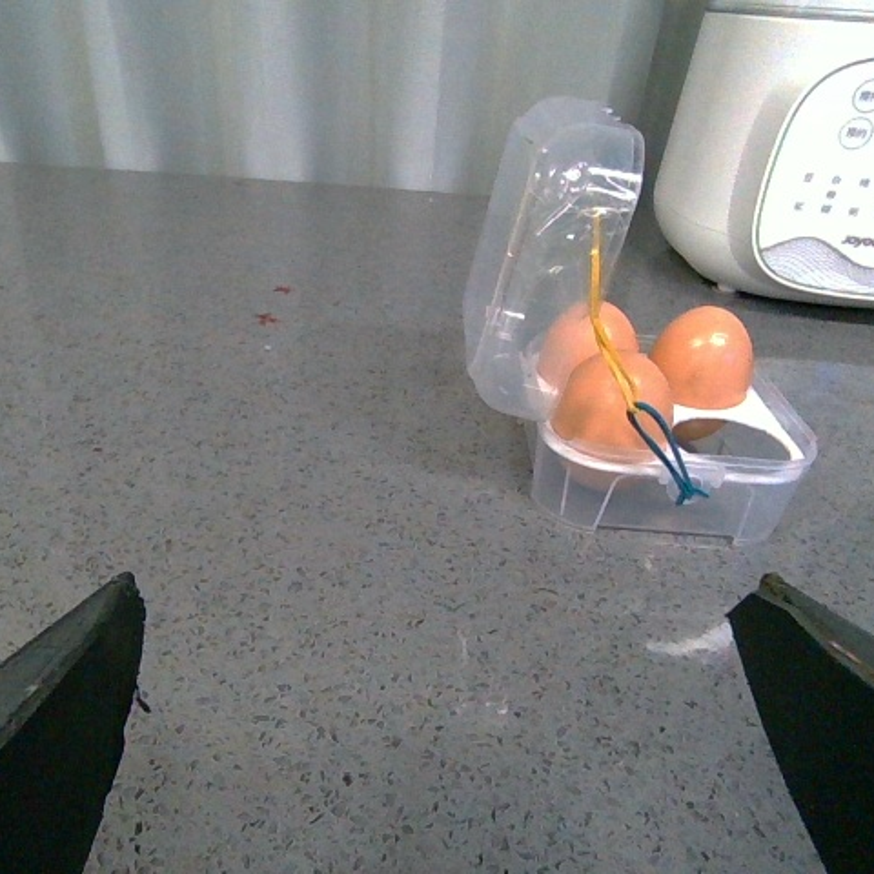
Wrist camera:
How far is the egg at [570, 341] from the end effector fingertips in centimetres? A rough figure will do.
20 cm from the fingertips.

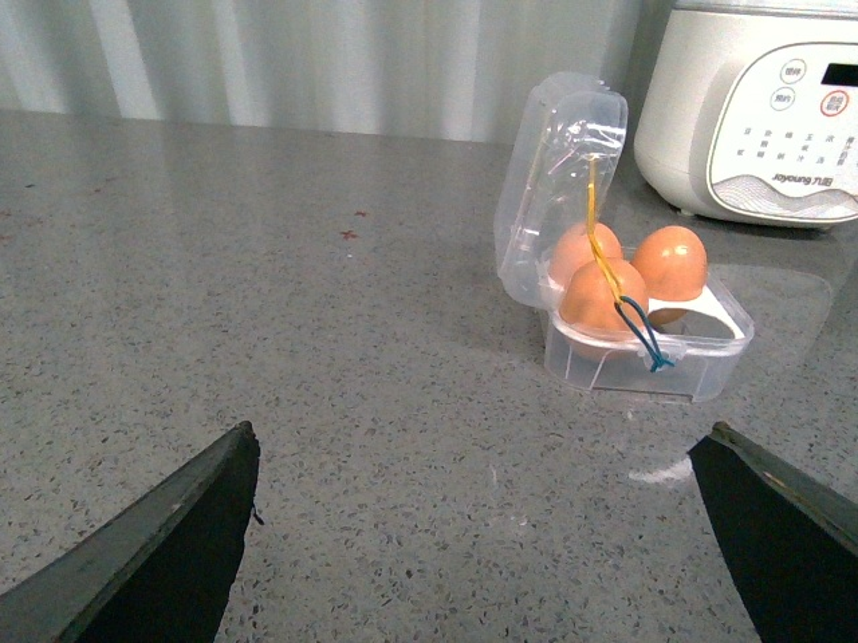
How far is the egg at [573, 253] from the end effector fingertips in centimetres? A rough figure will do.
20 cm from the fingertips.

